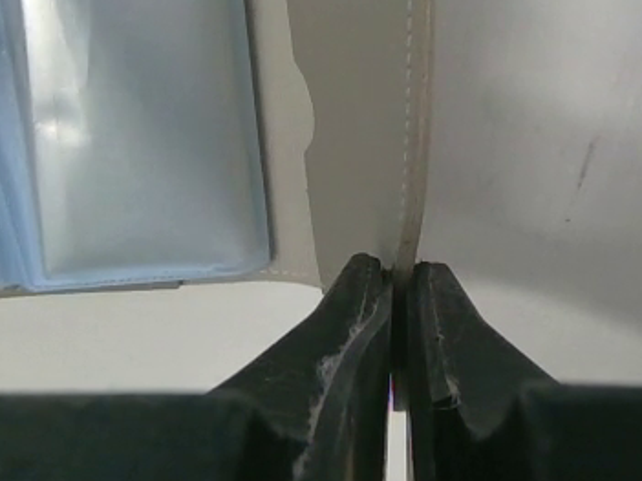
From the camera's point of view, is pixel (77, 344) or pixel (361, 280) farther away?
pixel (77, 344)
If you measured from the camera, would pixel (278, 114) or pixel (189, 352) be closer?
pixel (278, 114)
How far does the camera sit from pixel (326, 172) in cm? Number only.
17.6
